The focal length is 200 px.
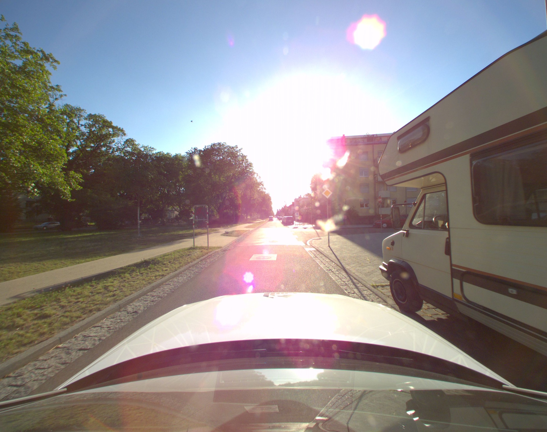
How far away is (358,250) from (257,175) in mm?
27374

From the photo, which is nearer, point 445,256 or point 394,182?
point 445,256

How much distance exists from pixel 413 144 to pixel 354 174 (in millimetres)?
35229

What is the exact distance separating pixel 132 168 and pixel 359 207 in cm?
3225

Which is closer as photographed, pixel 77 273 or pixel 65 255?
pixel 77 273

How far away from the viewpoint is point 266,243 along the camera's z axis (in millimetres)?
12132

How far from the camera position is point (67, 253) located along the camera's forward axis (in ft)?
26.2

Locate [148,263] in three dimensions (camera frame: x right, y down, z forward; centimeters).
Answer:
(-437, 163, 691)

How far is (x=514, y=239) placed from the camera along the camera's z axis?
1610 millimetres

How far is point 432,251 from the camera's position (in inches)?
103

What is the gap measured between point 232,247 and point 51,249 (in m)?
7.71

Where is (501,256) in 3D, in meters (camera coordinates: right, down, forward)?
(1.87, 0.35, 1.71)

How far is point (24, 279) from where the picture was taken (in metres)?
5.08

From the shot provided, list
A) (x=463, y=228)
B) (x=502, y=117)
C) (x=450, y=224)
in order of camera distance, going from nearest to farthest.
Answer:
(x=502, y=117) → (x=463, y=228) → (x=450, y=224)

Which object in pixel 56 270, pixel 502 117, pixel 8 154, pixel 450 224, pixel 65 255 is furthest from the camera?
pixel 8 154

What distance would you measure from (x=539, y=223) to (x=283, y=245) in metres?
9.96

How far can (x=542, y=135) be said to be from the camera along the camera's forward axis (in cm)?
138

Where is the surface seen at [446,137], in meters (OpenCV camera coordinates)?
(1.80, -0.82, 2.19)

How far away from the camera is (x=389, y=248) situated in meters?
3.65

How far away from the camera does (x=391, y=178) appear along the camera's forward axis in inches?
126

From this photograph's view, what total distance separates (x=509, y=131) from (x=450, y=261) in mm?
1289

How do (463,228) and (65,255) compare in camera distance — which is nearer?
(463,228)

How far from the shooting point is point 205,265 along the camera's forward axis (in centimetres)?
711
